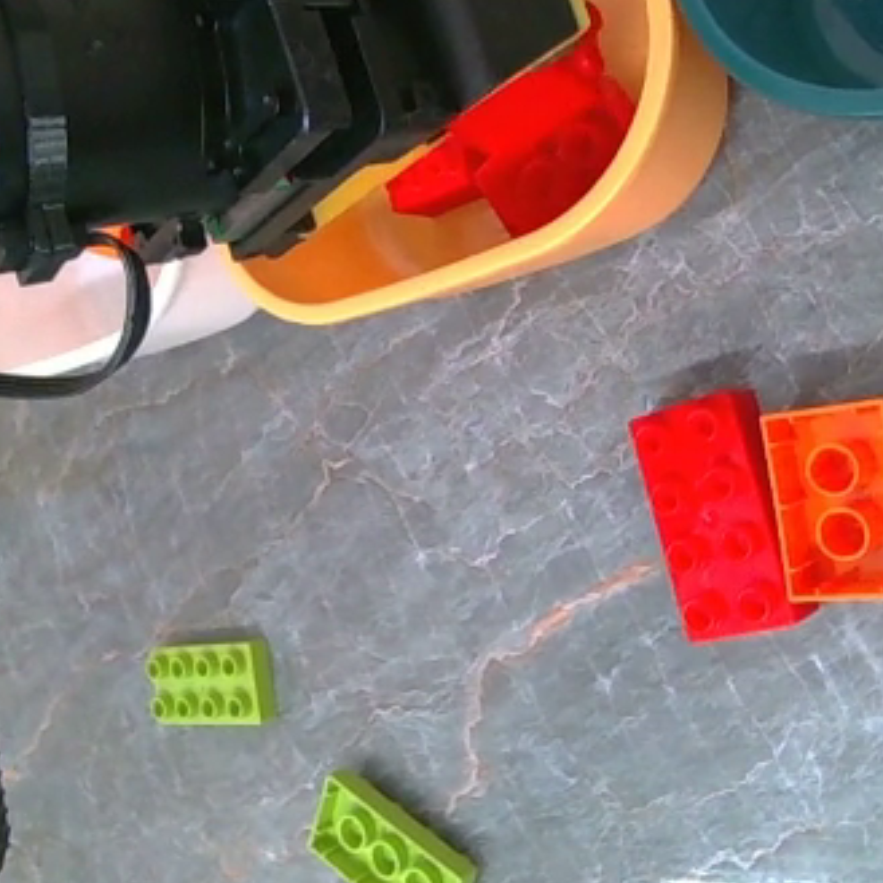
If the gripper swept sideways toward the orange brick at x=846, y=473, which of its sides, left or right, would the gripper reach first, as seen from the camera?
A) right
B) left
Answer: B) left
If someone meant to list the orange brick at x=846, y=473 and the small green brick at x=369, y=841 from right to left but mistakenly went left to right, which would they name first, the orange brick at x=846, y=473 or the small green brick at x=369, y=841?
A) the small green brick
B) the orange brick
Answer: A) the small green brick
